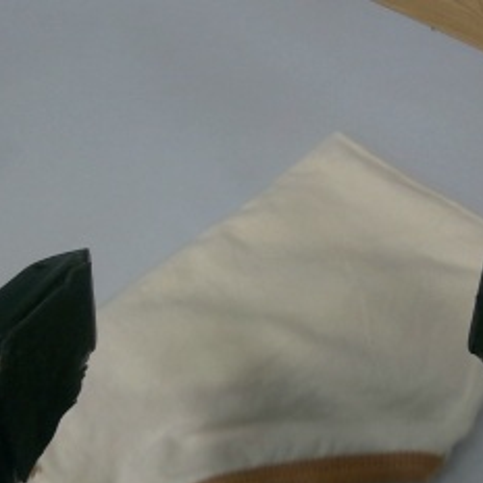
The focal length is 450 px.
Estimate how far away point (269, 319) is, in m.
0.218
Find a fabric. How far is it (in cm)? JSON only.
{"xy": [288, 382], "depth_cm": 20.1}
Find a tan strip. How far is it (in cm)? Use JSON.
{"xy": [340, 473], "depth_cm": 16.7}
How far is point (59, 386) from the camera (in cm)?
7.6
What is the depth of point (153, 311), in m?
0.226
